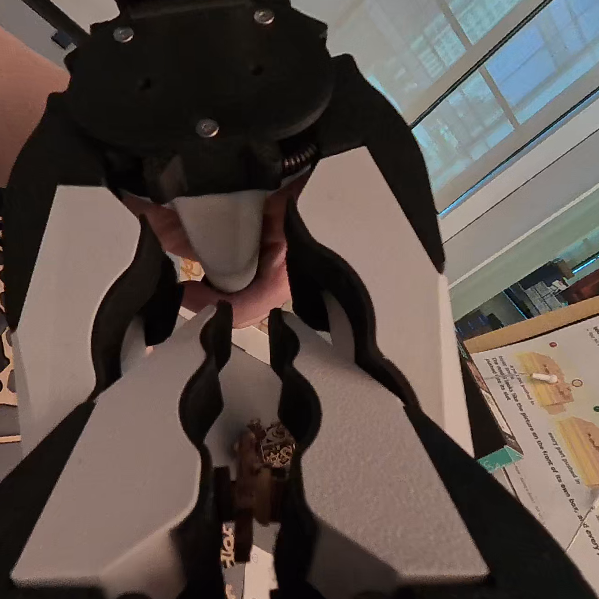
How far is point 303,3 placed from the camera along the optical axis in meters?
2.73

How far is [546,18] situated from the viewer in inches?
118.07

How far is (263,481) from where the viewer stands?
8.1 centimetres

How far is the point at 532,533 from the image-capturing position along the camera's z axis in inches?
2.72

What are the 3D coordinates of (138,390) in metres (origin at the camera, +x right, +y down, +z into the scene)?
(-0.034, 0.020, 0.094)

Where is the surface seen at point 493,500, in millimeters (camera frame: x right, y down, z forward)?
(30, 33, 74)

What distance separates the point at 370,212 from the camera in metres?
0.12

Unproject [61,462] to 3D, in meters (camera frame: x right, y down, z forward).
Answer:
(-0.042, 0.029, 0.075)

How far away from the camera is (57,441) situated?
0.08m

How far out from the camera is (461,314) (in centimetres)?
376.1

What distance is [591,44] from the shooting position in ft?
10.31

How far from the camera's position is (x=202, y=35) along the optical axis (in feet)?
0.45
